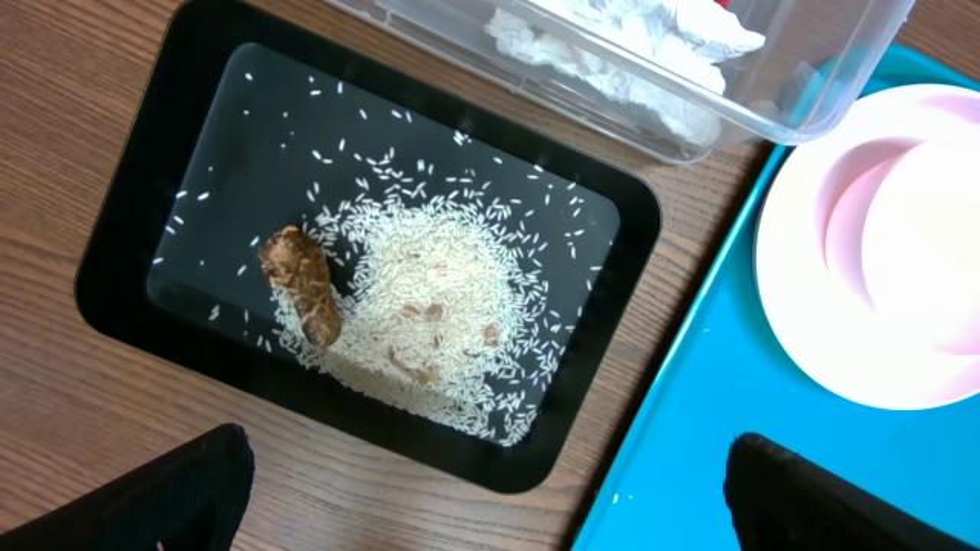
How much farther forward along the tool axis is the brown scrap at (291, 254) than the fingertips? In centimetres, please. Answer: Looks like 17.6 centimetres.
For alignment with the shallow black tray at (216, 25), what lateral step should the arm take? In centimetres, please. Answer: 14.5 centimetres to the left, roughly.
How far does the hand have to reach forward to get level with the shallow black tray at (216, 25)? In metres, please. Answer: The shallow black tray at (216, 25) is 0.221 metres ahead.
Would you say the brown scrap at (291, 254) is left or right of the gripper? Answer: Left, I think.
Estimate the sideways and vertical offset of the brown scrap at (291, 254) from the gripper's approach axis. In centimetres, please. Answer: The alignment correction needed for the brown scrap at (291, 254) in the gripper's frame is 10.8 centimetres to the left and 3.6 centimetres down.
